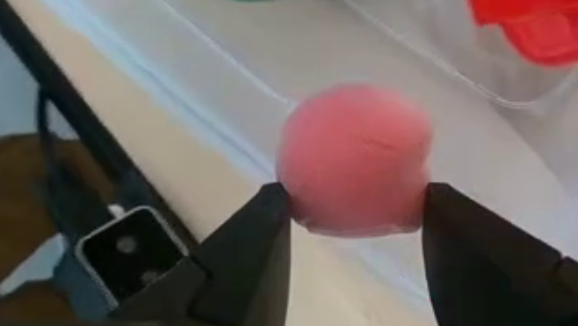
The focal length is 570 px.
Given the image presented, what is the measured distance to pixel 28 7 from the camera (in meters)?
0.290

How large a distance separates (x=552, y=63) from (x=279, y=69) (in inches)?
4.57

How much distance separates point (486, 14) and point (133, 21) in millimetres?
176

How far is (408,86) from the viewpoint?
0.658ft

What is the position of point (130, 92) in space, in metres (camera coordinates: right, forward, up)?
(-0.076, 0.274, 0.034)

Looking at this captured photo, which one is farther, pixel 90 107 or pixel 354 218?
pixel 90 107

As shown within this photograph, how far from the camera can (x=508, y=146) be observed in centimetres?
19.0

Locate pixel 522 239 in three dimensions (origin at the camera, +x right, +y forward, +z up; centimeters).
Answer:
(3.3, 8.0, -1.1)

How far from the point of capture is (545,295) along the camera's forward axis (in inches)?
2.57

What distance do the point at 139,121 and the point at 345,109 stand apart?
0.192m

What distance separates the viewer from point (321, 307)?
253 millimetres

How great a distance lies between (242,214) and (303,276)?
6.64 inches

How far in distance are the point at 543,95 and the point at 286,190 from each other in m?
0.115

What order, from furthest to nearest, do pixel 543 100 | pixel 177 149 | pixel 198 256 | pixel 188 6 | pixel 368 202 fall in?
pixel 177 149 > pixel 188 6 > pixel 543 100 > pixel 368 202 > pixel 198 256

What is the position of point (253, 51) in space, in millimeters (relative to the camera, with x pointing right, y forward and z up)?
(-14, 229, 45)

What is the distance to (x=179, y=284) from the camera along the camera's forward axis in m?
0.069

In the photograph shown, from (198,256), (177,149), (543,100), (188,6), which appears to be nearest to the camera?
(198,256)

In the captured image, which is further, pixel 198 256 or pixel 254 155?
pixel 254 155

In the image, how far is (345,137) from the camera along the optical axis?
101mm

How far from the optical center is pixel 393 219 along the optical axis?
0.342ft

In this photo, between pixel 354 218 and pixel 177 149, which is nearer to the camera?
pixel 354 218

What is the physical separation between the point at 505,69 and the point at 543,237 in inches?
2.37

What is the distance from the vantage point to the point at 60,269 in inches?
9.87
